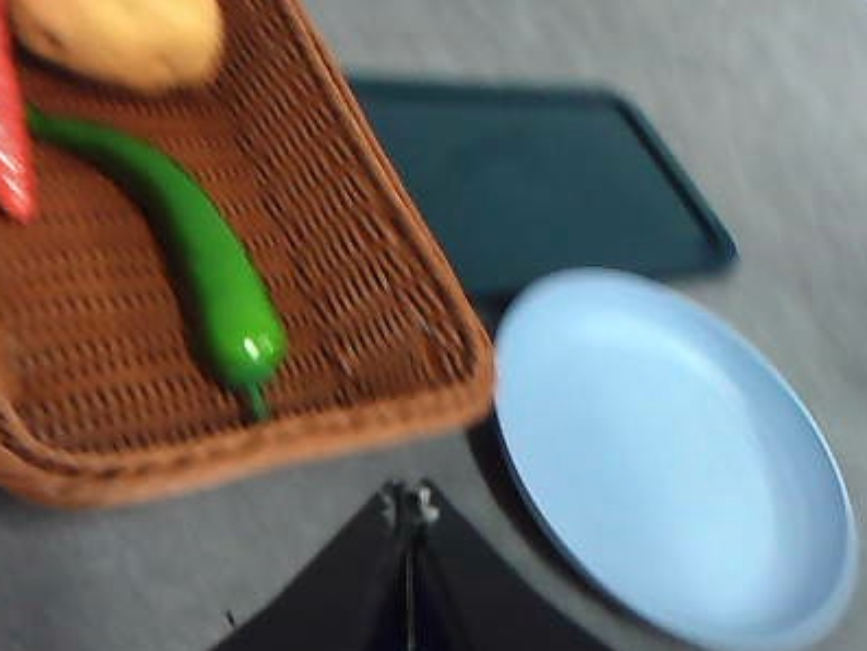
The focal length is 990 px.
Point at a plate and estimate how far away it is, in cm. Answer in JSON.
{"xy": [673, 453], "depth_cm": 49.0}
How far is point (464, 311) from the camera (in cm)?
40.1
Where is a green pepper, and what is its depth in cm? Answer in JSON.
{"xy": [180, 243], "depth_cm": 39.1}
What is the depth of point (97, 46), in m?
0.418
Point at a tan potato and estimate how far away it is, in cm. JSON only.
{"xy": [116, 5], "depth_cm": 41.4}
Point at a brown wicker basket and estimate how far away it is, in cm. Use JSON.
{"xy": [350, 247], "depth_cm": 43.1}
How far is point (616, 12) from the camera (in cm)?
76.7
